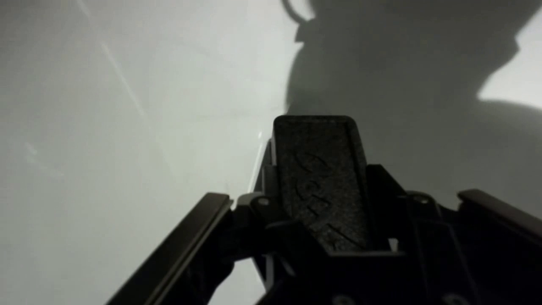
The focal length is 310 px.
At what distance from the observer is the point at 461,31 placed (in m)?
0.268

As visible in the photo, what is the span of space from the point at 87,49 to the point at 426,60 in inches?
12.50

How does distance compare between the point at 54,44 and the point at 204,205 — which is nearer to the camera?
the point at 204,205

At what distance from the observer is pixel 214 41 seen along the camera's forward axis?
296 mm

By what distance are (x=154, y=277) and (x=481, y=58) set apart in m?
0.292

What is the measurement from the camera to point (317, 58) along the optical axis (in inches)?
10.92

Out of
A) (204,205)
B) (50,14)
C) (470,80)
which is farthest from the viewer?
(50,14)

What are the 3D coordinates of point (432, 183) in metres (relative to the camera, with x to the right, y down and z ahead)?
(0.134, 0.026, 0.256)

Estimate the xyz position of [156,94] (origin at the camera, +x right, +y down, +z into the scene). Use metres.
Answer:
(-0.102, -0.053, 0.279)

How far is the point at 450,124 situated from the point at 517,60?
0.074 metres

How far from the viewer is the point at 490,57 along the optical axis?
258 millimetres

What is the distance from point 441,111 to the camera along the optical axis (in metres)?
0.258

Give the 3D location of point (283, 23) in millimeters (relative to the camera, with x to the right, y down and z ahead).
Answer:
(13, -123, 298)

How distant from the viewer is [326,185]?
0.495ft

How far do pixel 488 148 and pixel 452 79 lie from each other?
0.063m

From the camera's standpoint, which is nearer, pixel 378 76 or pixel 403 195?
pixel 403 195

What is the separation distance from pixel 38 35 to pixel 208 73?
0.658ft

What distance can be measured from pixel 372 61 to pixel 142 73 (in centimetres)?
20.9

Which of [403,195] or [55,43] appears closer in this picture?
[403,195]

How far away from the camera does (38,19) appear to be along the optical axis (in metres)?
0.336

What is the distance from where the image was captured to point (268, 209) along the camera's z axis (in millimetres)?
117

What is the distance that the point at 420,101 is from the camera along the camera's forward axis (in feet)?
0.864

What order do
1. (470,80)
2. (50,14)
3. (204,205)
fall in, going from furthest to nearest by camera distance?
(50,14)
(470,80)
(204,205)
